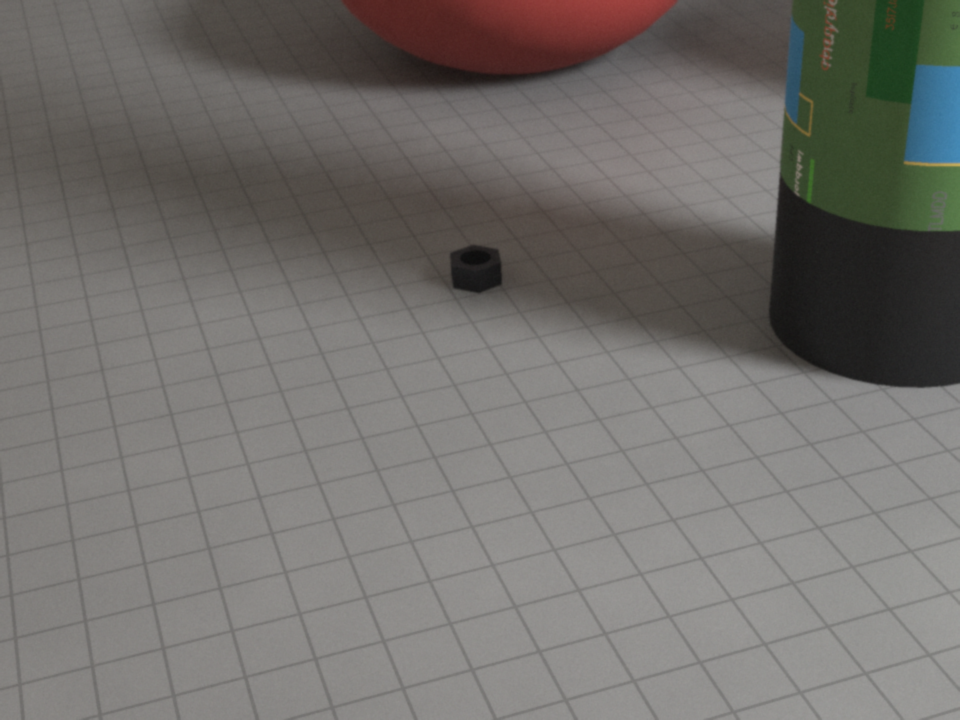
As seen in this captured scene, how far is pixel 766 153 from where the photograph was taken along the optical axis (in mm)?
441

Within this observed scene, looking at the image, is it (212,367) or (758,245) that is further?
(758,245)

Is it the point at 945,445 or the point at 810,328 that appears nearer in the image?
the point at 945,445

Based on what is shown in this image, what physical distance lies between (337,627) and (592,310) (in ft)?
0.416

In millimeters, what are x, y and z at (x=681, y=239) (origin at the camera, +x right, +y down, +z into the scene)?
(55, -33, 396)

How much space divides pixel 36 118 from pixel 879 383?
30.1 centimetres

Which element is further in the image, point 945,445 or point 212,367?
point 212,367

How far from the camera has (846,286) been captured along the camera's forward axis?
32.3cm

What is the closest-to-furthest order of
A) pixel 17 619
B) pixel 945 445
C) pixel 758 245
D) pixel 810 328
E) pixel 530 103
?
pixel 17 619 → pixel 945 445 → pixel 810 328 → pixel 758 245 → pixel 530 103

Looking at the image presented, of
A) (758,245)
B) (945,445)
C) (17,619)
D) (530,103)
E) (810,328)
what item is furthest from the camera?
(530,103)

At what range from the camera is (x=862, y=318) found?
32.4 centimetres

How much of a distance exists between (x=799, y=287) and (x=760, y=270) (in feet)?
0.148

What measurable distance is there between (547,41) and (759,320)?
0.153 meters

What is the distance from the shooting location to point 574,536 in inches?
11.39

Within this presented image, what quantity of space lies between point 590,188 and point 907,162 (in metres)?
0.136

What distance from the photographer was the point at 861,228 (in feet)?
1.030

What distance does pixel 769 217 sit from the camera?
15.94 inches

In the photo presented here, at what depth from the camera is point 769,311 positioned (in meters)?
0.359

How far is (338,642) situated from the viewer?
266 mm

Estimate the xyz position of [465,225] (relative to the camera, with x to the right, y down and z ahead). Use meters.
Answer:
(-0.004, -0.038, 0.408)

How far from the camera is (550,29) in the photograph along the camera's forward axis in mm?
463

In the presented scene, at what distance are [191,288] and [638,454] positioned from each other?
137mm

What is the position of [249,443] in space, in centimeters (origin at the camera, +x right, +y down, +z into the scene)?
(-5.1, 1.9, 32.1)
